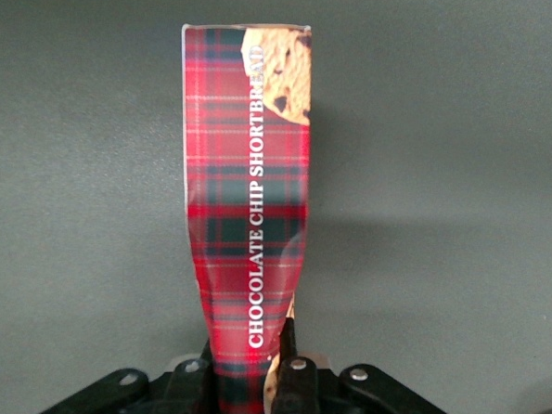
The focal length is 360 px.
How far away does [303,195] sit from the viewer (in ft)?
0.367

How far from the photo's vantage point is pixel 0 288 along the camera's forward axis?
0.201 meters

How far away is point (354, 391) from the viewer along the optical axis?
0.101 metres

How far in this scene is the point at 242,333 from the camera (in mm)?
115

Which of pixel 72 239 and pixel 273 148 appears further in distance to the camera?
pixel 72 239

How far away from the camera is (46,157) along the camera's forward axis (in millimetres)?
201

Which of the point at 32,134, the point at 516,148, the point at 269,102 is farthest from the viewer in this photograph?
the point at 516,148

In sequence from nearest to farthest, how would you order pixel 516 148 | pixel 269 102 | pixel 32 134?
pixel 269 102
pixel 32 134
pixel 516 148

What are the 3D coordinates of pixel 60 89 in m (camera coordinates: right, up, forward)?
(-0.119, 0.065, 0.201)

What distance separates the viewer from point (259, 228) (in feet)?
0.369

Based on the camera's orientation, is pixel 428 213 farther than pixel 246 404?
Yes

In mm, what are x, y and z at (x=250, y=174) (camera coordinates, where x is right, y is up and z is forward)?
(-8, 10, 111)

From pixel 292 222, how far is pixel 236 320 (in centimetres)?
3.7

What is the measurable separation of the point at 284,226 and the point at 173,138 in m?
0.122

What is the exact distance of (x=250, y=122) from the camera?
110 mm

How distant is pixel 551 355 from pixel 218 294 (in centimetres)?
24.5

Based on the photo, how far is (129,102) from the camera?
0.204 m

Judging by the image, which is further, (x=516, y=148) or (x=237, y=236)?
(x=516, y=148)

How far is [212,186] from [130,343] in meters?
0.146

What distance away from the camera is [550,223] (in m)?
0.231

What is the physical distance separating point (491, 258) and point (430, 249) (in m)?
0.042

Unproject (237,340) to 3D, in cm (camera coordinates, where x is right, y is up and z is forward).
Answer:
(-1.3, -4.3, 11.6)

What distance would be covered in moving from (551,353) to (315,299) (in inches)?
6.46
